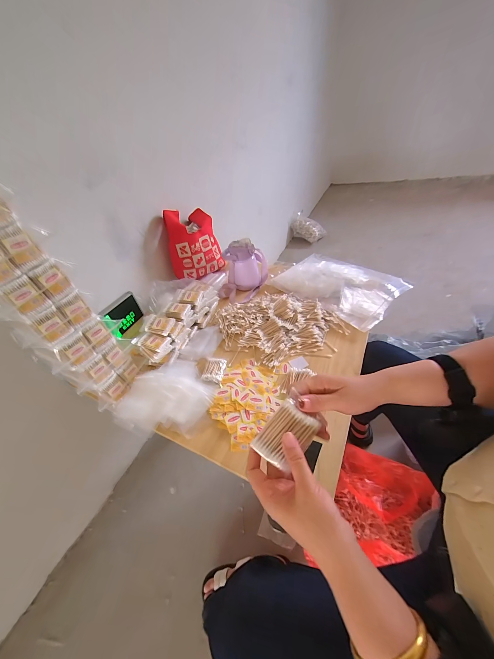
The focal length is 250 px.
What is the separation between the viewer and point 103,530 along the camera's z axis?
89.8cm

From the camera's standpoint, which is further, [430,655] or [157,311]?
[157,311]

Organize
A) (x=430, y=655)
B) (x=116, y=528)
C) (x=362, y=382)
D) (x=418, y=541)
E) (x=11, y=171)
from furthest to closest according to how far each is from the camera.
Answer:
(x=116, y=528) → (x=11, y=171) → (x=418, y=541) → (x=362, y=382) → (x=430, y=655)

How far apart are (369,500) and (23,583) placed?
3.700 feet

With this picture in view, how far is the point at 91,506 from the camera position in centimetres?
94.2

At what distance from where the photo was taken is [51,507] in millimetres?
920

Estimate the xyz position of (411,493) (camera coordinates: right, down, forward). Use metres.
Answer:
(0.472, 0.471, 0.710)

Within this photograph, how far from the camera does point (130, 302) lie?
0.899m

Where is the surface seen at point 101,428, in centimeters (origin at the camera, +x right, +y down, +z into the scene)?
(-63.6, 43.2, 107.8)

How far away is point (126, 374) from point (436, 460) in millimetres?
763

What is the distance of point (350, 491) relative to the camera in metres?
0.711

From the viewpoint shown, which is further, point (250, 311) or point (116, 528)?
point (116, 528)

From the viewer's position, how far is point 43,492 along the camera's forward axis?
928 mm

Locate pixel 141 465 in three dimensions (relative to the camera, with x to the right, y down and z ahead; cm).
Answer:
(-44.3, 56.8, 103.8)

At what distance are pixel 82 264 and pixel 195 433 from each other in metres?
0.733

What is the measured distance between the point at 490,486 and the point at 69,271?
28.65 inches

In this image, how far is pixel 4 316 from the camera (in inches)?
18.12

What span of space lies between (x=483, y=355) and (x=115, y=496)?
1.217 meters

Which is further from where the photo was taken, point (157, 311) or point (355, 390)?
point (157, 311)

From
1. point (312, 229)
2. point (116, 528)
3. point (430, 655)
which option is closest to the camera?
point (430, 655)

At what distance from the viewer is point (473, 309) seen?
123.1 cm

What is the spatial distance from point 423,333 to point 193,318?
46.15 inches

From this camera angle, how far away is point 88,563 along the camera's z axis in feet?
2.732
